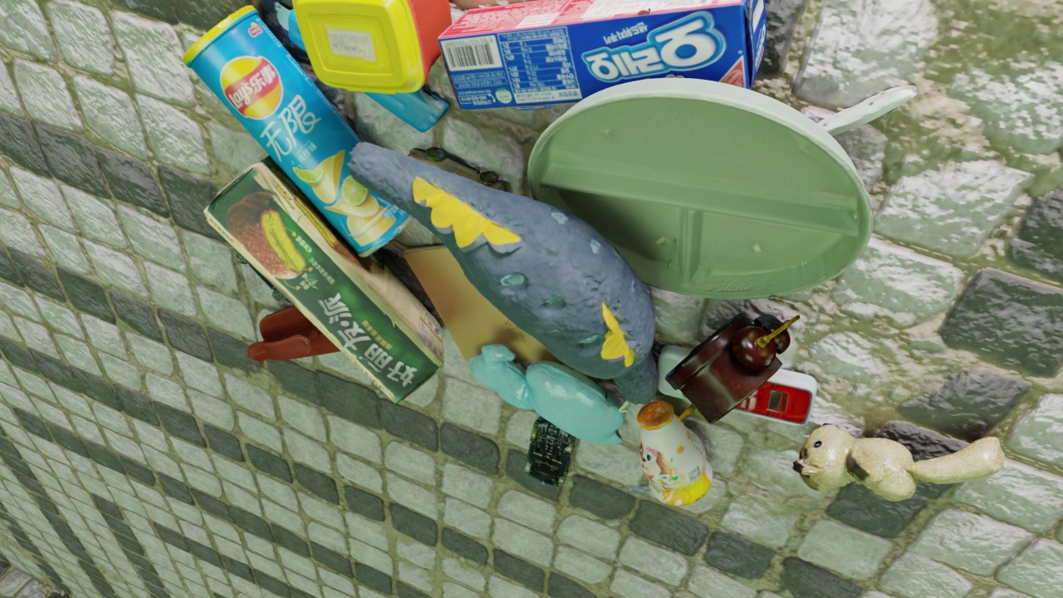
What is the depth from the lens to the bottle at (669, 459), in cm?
73.0
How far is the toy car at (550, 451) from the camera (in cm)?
83.3
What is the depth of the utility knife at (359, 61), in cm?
60.6
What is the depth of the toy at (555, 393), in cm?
74.9
